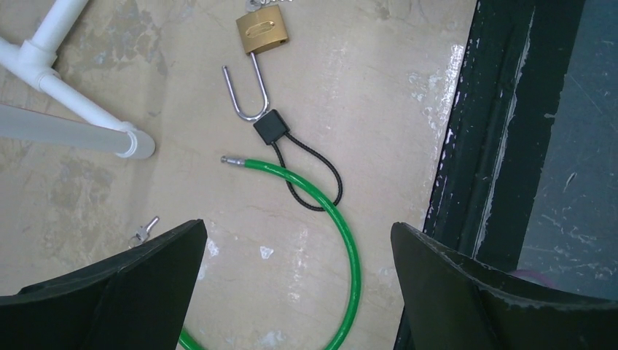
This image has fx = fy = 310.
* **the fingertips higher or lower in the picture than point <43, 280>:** higher
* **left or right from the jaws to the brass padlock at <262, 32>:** left
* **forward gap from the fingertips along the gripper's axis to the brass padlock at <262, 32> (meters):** 0.30
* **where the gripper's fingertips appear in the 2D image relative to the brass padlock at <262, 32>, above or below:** below
